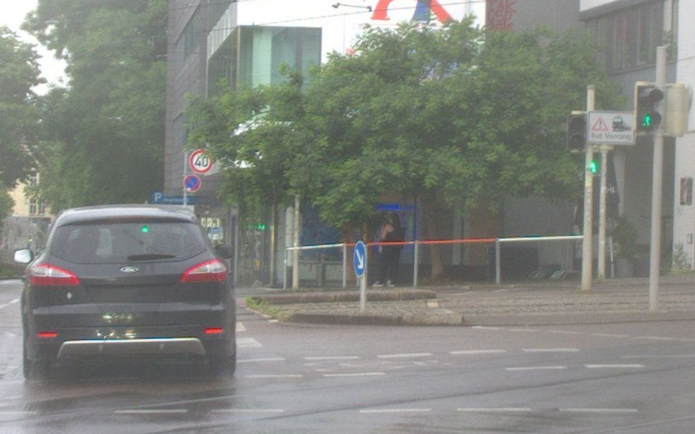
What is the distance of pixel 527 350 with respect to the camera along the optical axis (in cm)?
2330

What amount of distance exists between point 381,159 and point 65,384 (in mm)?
33031

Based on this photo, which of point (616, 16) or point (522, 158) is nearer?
point (522, 158)

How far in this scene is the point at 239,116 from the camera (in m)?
56.1

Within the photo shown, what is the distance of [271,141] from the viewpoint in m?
60.6

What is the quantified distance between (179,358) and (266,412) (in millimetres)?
3029

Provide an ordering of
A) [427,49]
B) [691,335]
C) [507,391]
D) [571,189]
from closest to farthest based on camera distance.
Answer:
[507,391] → [691,335] → [571,189] → [427,49]

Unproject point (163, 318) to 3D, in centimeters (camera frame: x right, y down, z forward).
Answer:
(-146, 80, 1953)

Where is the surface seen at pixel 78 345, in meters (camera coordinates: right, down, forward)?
(-2.15, 1.02, 19.65)

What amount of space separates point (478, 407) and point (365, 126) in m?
36.7

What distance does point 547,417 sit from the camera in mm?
17168

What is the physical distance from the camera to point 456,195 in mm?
56361

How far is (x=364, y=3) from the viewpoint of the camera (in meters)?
60.9

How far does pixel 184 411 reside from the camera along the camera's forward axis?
57.6 feet

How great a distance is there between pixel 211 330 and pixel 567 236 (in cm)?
3979

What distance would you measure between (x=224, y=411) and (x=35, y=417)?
282 cm

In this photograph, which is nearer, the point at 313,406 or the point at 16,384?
the point at 313,406

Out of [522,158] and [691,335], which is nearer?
[691,335]

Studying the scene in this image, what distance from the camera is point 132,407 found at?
17865mm

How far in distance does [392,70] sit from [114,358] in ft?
111

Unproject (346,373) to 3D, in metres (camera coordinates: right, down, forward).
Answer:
(-0.01, 1.33, 21.16)

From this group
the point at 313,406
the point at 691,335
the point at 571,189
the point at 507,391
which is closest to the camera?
the point at 313,406

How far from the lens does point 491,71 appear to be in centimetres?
5326
